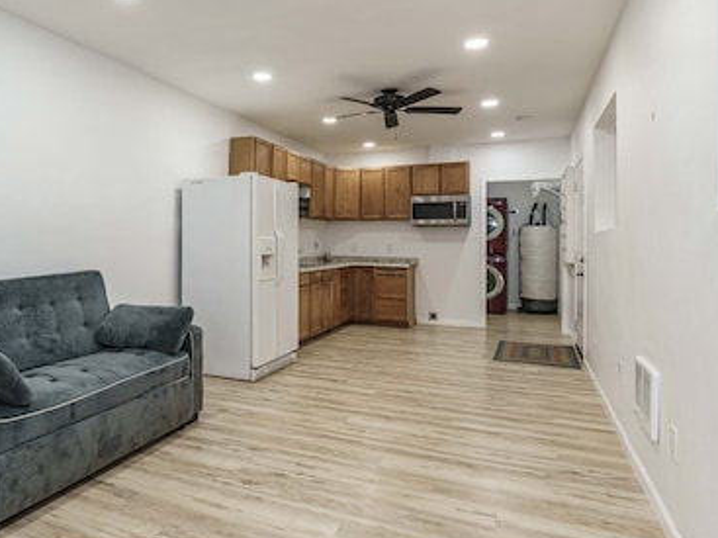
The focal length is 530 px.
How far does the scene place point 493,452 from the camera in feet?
10.7

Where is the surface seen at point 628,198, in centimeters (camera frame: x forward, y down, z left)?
(330, -41, -149)

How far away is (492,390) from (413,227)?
13.0 ft

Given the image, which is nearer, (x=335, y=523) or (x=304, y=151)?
(x=335, y=523)

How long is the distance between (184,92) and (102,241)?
1828 millimetres

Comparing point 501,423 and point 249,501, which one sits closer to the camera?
point 249,501

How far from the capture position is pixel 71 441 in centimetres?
235

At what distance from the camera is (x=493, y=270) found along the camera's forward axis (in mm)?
9448

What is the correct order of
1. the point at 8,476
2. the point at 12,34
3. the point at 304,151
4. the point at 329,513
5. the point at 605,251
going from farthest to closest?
the point at 304,151
the point at 605,251
the point at 12,34
the point at 329,513
the point at 8,476

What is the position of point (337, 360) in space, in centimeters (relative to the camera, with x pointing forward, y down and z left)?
(546, 93, 26)

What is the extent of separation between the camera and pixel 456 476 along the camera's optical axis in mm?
2919

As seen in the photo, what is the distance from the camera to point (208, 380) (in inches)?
178

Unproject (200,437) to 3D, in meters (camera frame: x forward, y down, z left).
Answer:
(3.22, 1.05, 1.01)

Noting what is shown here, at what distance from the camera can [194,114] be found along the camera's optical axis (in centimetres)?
502

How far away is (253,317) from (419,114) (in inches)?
119

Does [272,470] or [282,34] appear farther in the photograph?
[282,34]

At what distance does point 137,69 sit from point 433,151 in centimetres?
485

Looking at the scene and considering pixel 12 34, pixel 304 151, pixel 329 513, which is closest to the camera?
pixel 329 513

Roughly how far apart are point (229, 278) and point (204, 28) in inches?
79.5

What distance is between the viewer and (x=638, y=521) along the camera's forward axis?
256 cm

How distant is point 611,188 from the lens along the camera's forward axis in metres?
4.74

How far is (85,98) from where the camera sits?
362cm

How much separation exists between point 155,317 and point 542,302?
7277 mm
